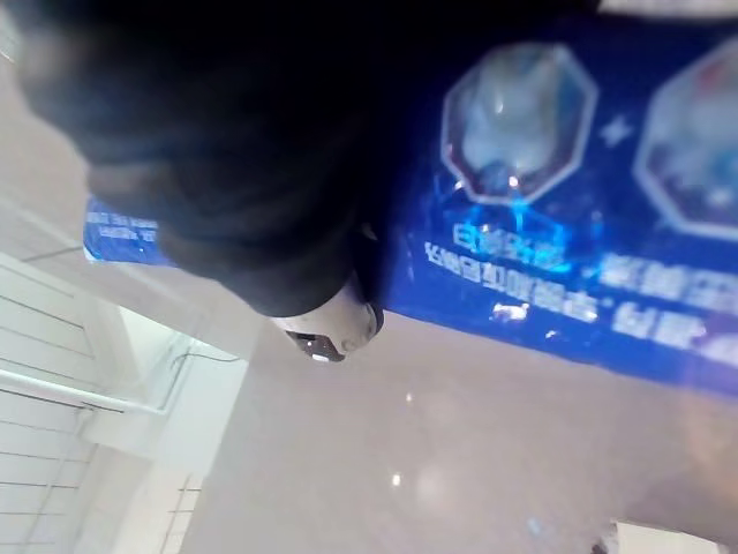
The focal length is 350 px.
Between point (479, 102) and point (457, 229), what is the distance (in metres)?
0.025

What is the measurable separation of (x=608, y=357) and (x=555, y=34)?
2.32 inches

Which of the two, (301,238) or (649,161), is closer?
(649,161)

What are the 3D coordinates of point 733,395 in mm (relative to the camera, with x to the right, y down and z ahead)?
(68, 19, 61)

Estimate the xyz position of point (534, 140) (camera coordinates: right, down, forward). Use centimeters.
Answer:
(3.2, -2.7, 6.4)

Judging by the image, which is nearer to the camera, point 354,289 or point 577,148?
point 577,148

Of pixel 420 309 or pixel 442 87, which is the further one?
pixel 420 309

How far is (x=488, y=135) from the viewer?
0.222 feet

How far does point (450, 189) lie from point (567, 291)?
0.033 meters

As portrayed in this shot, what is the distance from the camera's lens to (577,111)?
5.8cm

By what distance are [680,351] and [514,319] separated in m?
0.029

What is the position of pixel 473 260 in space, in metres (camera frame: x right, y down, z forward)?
(0.025, -0.007, 0.078)

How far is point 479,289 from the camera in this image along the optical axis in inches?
3.15

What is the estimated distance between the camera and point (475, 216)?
7.6cm

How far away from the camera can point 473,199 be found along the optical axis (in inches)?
2.99

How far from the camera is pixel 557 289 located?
7.1cm

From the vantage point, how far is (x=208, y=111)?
5.5cm

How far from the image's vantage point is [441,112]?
0.233ft

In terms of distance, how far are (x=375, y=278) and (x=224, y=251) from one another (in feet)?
0.129

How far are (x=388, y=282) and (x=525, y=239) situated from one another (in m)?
0.035

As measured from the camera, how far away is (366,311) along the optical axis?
0.099 meters
